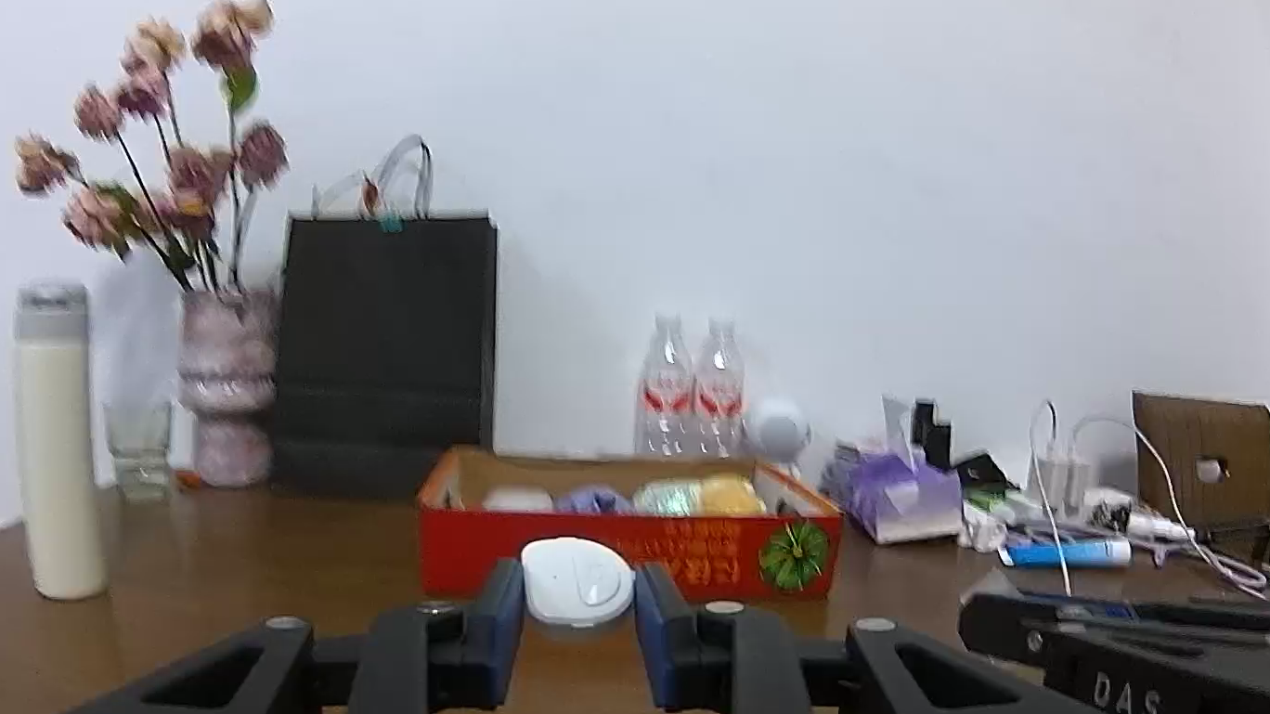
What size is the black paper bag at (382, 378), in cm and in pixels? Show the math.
Real span ≈ 30.9 cm
Endpoints: (380, 497), (386, 225)
Apparent span = sqrt((386 - 380)^2 + (497 - 225)^2) = 272 px
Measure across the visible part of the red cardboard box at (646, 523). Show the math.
Real span ≈ 32.3 cm
Endpoints: (419, 521), (841, 526)
Apparent span = sqrt((841 - 419)^2 + (526 - 521)^2) = 422 px
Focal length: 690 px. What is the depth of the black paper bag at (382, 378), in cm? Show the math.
Distance = focal length * real span / apparent span = 690 * 30.9 / 272 = 78.4 cm
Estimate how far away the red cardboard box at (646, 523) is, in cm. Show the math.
Distance = focal length * real span / apparent span = 690 * 32.3 / 422 = 52.8 cm
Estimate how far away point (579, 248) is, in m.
0.85
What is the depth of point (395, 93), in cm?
82.6
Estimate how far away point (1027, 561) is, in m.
0.58
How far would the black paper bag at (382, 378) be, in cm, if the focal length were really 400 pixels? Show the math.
Distance = focal length * real span / apparent span = 400 * 30.9 / 272 = 45.4 cm
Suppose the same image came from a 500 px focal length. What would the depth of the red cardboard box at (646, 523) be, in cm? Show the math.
Distance = focal length * real span / apparent span = 500 * 32.3 / 422 = 38.3 cm
